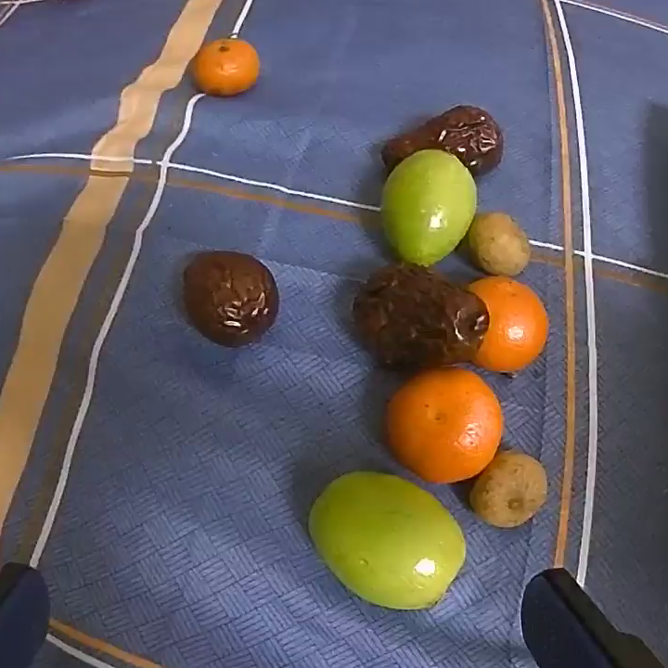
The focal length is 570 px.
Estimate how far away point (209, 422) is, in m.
0.209
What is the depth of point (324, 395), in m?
0.207
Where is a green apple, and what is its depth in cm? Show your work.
Location: (381, 533)
Opposite edges: (351, 590), (420, 487)
Size in pixels = √((420 − 351)² + (590 − 487)²) = 124 px
Real size ≈ 3.7 cm
Distance from the camera = focal length × real size ÷ size in pixels = 570 × 3.7 ÷ 124 = 17.0 cm
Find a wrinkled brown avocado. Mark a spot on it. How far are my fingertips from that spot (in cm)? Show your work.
Where the fingertips would meet: pixel (278, 547), depth ≈ 13.1 cm
Wrinkled brown avocado: pixel (412, 314), depth ≈ 17.9 cm
Forward = object depth − fingertip depth = 17.9 − 13.1 = 4.8 cm
Right of the fingertips ≈ 4.3 cm
Down from the fingertips ≈ -6.2 cm
Total distance = √(forward² + right² + down²) = √(4.8² + 4.3² + (-6.2)²) = 8.9 cm
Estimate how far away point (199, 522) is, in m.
0.197
